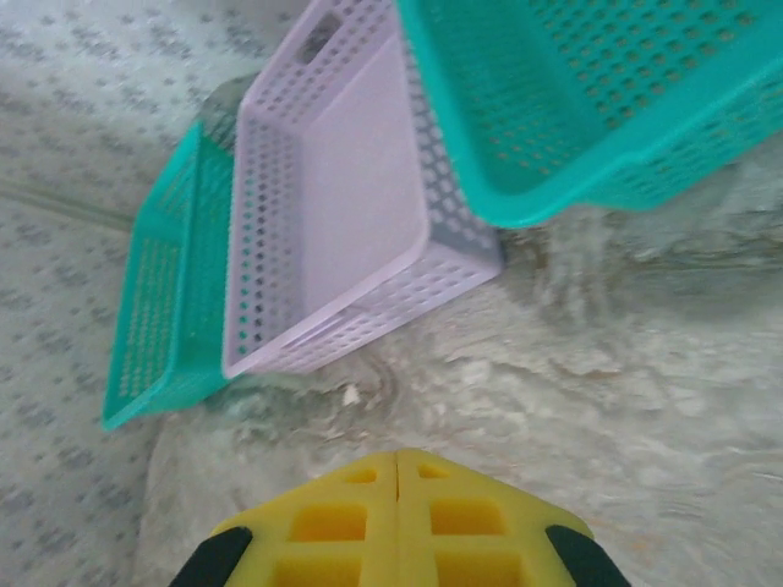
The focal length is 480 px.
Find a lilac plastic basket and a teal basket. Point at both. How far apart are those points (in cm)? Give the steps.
Lilac plastic basket: at (357, 237), depth ≈ 44.5 cm
Teal basket: at (180, 347), depth ≈ 46.1 cm
Difference across the image ≈ 20.2 cm
Depth difference = 46.1 - 44.5 = 1.6 cm
Total distance = sqrt(difference across the image^2 + depth difference^2) = sqrt(20.2^2 + 1.6^2) = 20.3 cm
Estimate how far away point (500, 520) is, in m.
0.07
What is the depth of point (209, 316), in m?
0.51
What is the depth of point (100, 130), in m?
0.68
